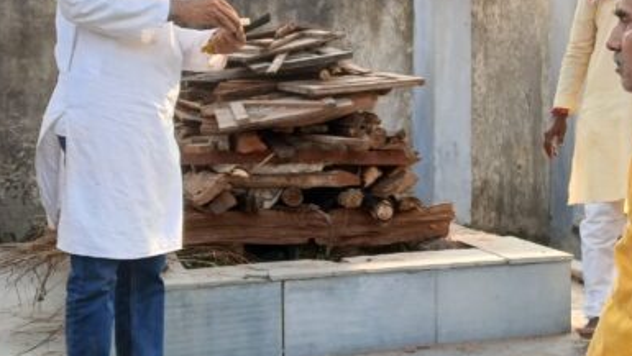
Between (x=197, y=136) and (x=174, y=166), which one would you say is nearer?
(x=174, y=166)

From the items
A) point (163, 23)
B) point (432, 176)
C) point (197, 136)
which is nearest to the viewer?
point (163, 23)

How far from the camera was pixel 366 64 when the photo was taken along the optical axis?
901cm

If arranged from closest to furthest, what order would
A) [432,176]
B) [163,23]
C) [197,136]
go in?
1. [163,23]
2. [197,136]
3. [432,176]

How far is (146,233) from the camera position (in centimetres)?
333

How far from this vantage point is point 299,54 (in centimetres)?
538

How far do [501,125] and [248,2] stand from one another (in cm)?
264

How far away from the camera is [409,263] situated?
4733mm

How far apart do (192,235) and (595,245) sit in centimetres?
192

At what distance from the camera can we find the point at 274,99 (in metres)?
5.21

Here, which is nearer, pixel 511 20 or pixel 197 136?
pixel 197 136

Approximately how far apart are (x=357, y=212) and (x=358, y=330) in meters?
0.72

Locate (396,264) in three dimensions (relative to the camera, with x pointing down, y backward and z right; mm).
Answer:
(413, -4705, 382)

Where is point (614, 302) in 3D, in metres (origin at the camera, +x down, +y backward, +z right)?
(0.24, -1.87, 0.58)

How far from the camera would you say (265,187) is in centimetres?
495

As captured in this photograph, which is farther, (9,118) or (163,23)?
(9,118)

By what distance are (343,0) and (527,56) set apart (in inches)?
75.6

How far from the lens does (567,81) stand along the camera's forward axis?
4734mm

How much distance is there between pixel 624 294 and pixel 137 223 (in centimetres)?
187

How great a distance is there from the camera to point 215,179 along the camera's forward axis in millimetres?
4807

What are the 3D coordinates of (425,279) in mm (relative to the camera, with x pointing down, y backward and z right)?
(486, -4712, 524)

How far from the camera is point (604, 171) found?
172 inches

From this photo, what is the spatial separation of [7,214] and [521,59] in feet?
15.7
